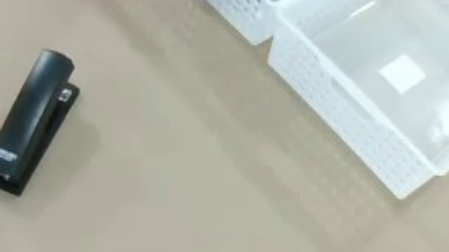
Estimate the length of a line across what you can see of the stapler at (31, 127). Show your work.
Actual span ≈ 12.2 cm
Endpoints: (1, 189), (67, 57)
Apparent span = √((67 - 1)² + (189 - 57)²) = 148 px
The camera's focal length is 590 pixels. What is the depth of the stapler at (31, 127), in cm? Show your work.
Depth = focal length · actual span / apparent span = 590 · 12.2 / 148 = 48.6 cm
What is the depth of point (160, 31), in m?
0.589
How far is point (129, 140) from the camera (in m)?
0.521
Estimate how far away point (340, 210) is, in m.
0.518
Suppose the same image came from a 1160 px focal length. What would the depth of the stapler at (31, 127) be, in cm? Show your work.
Depth = focal length · actual span / apparent span = 1160 · 12.2 / 148 = 95.6 cm
